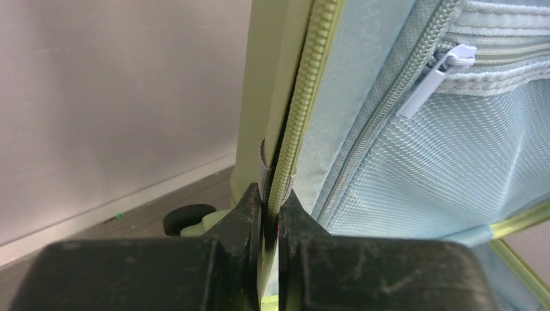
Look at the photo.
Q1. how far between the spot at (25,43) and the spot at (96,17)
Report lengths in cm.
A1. About 4.7 centimeters.

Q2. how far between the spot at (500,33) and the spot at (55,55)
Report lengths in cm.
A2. About 26.9 centimeters.

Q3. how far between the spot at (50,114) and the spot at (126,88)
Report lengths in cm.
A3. About 6.3 centimeters.

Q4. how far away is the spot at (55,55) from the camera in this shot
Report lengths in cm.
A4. About 20.5 centimeters.

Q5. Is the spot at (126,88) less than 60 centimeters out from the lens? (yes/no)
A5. Yes.

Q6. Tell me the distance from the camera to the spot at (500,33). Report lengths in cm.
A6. About 12.6 centimeters.

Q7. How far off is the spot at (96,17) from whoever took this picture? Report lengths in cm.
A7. About 20.6 centimeters.

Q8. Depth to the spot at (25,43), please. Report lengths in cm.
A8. About 18.8 centimeters.

